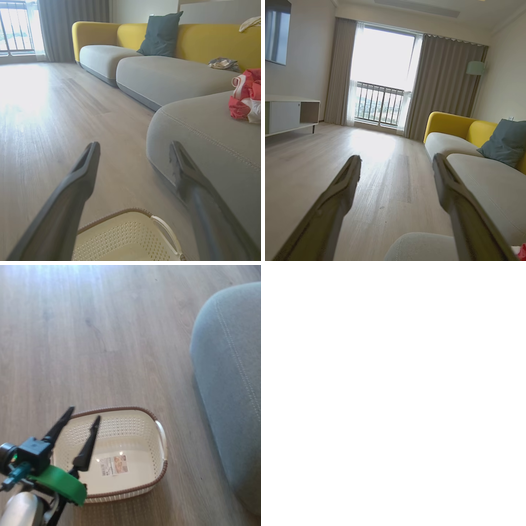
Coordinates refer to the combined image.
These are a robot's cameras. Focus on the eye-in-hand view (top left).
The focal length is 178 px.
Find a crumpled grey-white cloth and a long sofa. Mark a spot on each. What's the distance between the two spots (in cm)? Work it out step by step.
Crumpled grey-white cloth: pixel (222, 64), depth ≈ 120.6 cm
Long sofa: pixel (228, 45), depth ≈ 133.2 cm
Difference across the image ≈ 21.4 cm
Depth difference = 133.2 - 120.6 = 12.6 cm
Distance = √(difference across the image² + depth difference²) = √(21.4² + 12.6²) = 24.8 cm
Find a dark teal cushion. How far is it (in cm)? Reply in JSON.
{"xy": [161, 34], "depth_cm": 175.3}
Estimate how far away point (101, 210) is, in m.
0.65
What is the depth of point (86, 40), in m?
2.61
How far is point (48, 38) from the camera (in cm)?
302.3
